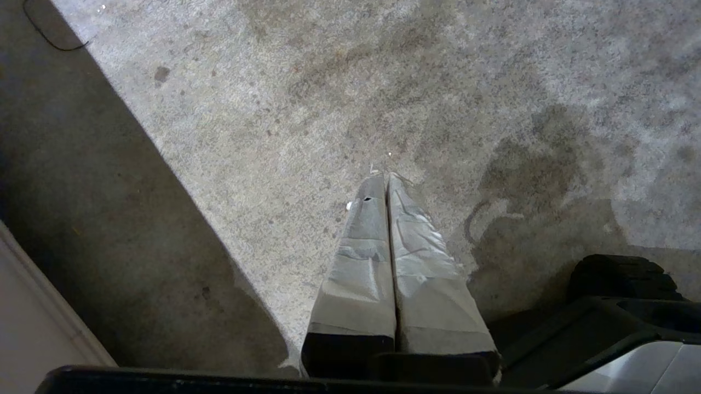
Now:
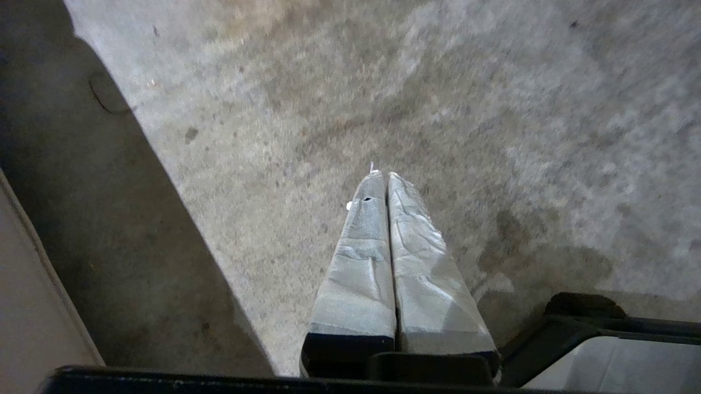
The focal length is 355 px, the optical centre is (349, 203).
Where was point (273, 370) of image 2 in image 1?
[279, 331]
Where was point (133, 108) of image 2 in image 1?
[86, 43]
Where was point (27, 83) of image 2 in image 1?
out of view
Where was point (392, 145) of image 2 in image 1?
[405, 82]
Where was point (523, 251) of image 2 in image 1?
[556, 205]
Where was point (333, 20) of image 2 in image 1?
out of view
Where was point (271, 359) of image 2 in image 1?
[277, 320]
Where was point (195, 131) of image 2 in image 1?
[165, 71]
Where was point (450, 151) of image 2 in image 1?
[478, 87]
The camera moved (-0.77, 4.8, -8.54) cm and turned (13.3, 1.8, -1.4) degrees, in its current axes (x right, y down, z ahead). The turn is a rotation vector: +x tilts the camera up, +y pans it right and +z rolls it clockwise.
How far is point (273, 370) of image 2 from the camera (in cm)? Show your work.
In image 1: (279, 331)
Lens distortion: small
Without the rotation = (279, 331) rotated by (-13.3, -1.8, 1.4) degrees = (253, 434)
Shift in y = 434 - 370 = 64 px
Pixels from centre = 434 - 203 = 231 px
Depth = (focal length * move down - pixels from centre * move ahead) / shift = (355 * 4.8 - 231 * (-8.54)) / 64 = (1704 - (-1972.74)) / 64 = 3676.74 / 64 = 57.4 cm
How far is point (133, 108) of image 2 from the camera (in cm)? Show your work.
In image 1: (86, 43)
Lens distortion: small
Without the rotation = (86, 43) rotated by (-13.3, -1.8, 1.4) degrees = (92, 126)
Shift in x = 92 - 133 = -41 px
Pixels from centre = 92 - 349 = -257 px
Depth = (focal length * move right - pixels from centre * move ahead) / shift = (355 * (-0.77) - (-257) * (-8.54)) / (-41) = (-273.35 - 2194.78) / (-41) = -2468.13 / (-41) = 60.2 cm
